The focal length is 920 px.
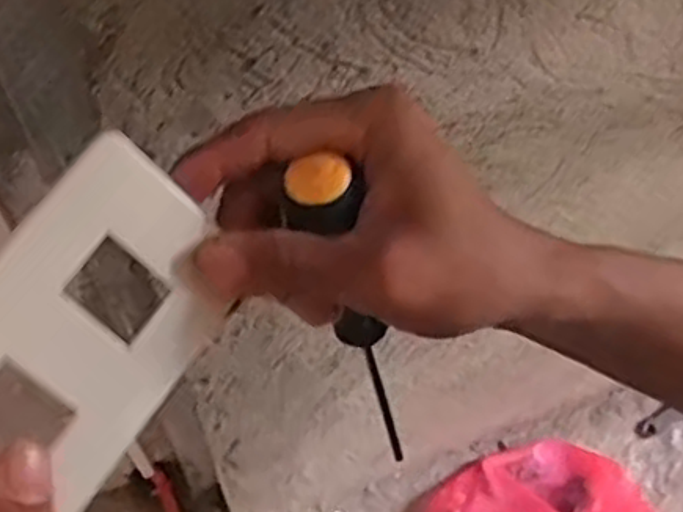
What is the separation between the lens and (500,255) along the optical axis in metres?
0.310

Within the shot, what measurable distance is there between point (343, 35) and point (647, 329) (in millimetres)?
172

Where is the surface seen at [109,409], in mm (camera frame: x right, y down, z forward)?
(-70, 46, 280)

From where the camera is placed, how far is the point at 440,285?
29.4cm

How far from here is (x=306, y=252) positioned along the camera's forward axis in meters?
0.289

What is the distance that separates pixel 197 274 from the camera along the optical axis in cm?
29.1

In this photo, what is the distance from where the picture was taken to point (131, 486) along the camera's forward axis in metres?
1.378

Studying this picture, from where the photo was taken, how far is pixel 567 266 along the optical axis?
33.0 cm

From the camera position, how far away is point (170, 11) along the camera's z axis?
0.340m

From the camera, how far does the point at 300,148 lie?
29.3 centimetres

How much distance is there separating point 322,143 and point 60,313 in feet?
0.314

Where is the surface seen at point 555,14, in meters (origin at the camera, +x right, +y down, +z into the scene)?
(0.102, -0.116, 0.438)

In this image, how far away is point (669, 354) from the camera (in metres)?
0.374

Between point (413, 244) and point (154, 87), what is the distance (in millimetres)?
147

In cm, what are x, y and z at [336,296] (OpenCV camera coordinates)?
(-0.2, 1.2, 29.1)

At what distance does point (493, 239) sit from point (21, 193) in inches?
16.18

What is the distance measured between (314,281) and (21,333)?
8.8cm
